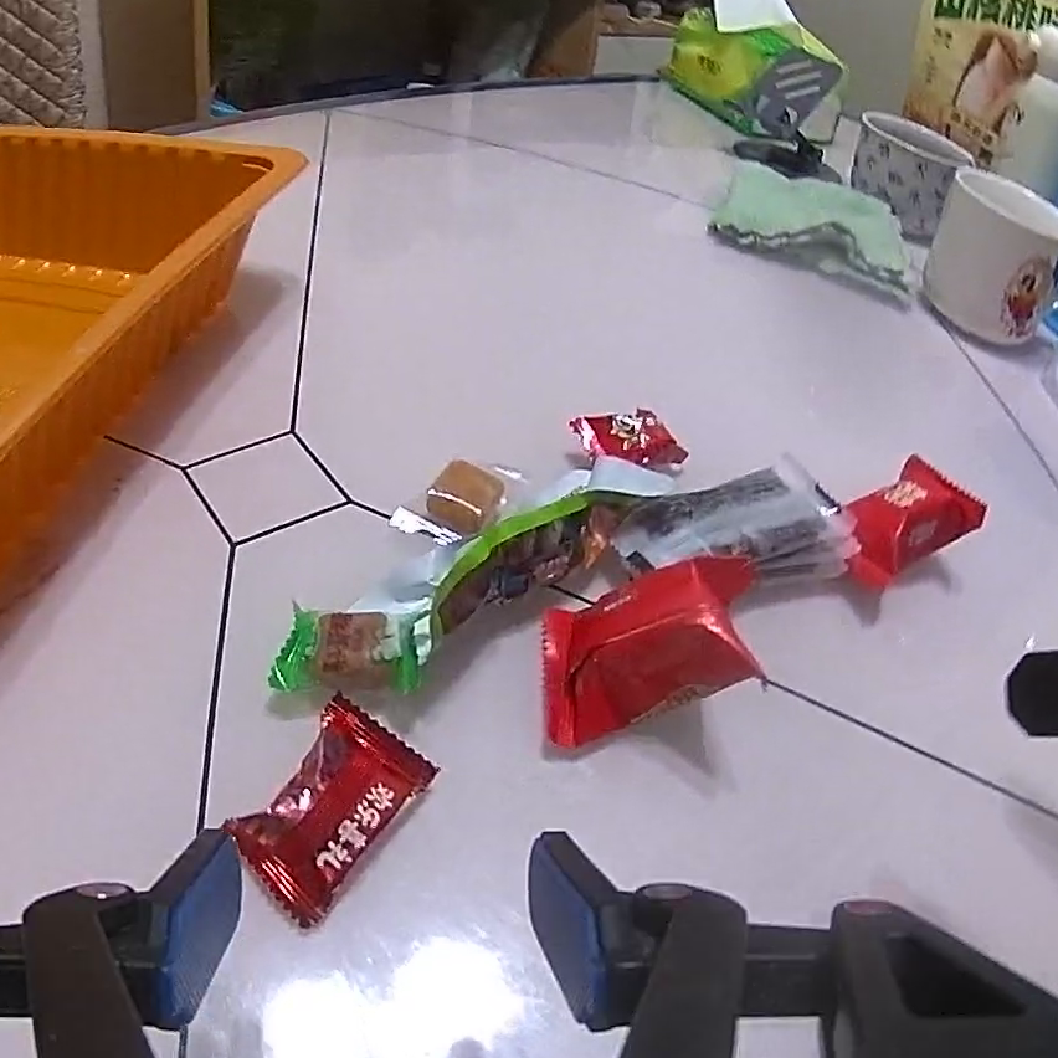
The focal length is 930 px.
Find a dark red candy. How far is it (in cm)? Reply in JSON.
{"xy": [330, 811], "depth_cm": 22.9}
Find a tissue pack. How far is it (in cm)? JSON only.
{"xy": [754, 70], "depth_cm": 60.4}
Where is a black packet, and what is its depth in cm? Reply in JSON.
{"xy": [748, 517], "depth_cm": 29.4}
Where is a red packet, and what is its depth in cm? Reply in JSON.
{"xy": [642, 653], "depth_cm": 24.5}
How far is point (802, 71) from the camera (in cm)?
54.8
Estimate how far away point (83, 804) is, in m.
0.241
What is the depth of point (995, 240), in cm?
40.1
